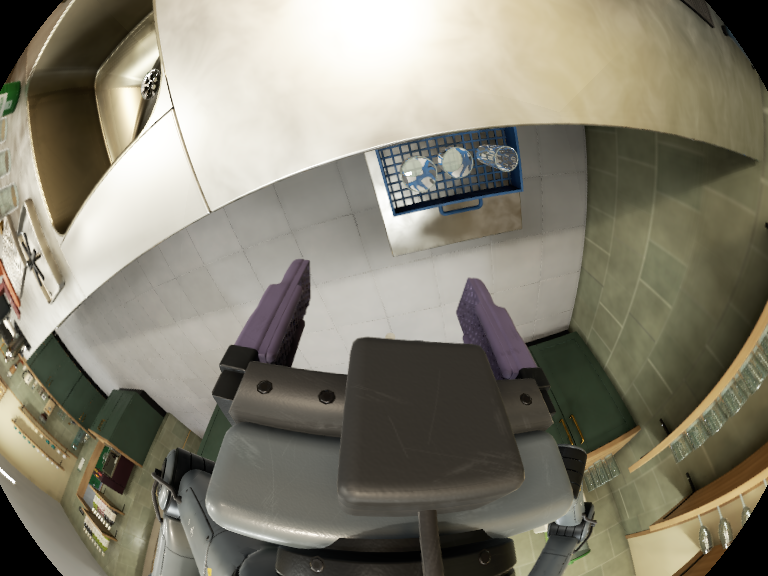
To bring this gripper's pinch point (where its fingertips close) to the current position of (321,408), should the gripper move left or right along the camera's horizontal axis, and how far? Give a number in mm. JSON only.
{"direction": "left", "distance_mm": 19}

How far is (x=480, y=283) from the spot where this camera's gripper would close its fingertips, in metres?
0.056

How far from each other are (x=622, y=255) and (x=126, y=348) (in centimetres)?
396.4

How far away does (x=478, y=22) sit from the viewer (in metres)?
0.108

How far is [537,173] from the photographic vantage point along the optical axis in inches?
38.94

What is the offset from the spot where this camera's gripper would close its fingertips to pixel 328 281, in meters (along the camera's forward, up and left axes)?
(1.143, 0.033, 0.284)

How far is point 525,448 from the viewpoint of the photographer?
5.4 cm

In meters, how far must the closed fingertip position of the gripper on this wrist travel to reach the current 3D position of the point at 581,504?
0.511

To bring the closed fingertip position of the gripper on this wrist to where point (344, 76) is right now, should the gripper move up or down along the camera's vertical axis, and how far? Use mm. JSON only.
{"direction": "up", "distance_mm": 146}

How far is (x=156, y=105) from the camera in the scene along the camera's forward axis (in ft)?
0.410

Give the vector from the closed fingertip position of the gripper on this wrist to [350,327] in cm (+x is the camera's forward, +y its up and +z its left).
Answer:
(130.7, -22.6, 19.4)

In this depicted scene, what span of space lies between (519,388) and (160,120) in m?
0.308

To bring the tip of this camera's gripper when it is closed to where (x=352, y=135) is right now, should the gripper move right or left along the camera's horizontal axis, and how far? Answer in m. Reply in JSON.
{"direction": "left", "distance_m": 0.025}

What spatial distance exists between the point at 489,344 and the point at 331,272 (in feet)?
3.941

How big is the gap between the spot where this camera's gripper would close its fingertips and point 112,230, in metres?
0.335

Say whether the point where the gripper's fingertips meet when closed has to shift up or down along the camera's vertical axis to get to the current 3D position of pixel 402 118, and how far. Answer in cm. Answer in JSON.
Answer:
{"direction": "up", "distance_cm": 11.8}

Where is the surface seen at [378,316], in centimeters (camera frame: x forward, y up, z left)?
(142.3, -15.7, 3.0)

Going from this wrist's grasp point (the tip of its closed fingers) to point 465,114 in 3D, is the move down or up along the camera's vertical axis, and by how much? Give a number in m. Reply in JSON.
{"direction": "up", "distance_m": 0.124}

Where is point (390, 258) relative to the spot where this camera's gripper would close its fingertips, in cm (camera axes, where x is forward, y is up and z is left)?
(107.5, 14.0, -2.9)

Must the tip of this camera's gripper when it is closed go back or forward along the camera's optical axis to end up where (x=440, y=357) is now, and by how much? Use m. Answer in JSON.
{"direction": "back", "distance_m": 0.105}
